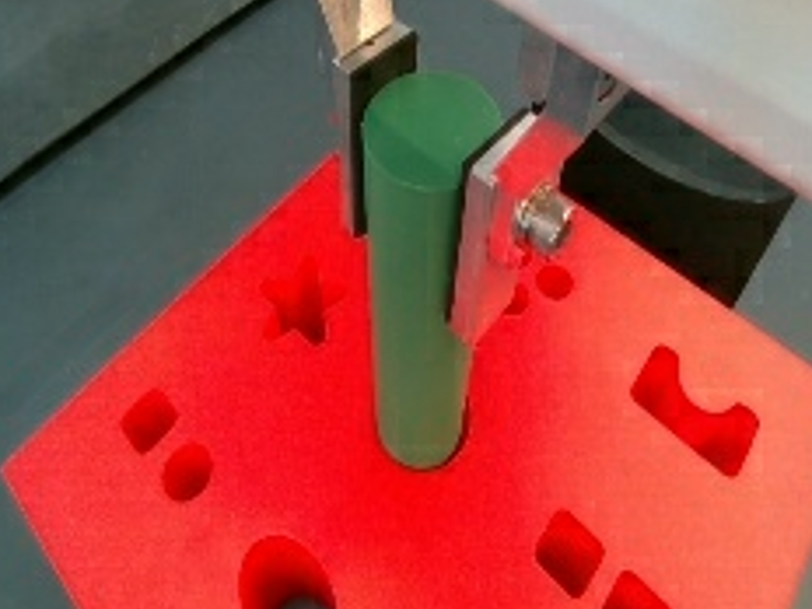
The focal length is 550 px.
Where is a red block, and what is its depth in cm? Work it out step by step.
Pixel: (197, 526)
Opposite edges: (36, 436), (794, 592)
Size in pixels = √((794 − 36)² + (592 − 436)²) = 774 px
True size ≈ 26.7 cm
Depth = focal length × true size ÷ size in pixels = 550 × 26.7 ÷ 774 = 19.0 cm
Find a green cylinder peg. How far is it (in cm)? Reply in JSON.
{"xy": [411, 264], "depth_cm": 13.0}
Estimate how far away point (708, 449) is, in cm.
21.2
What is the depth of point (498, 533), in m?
0.184
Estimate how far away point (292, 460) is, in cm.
19.9
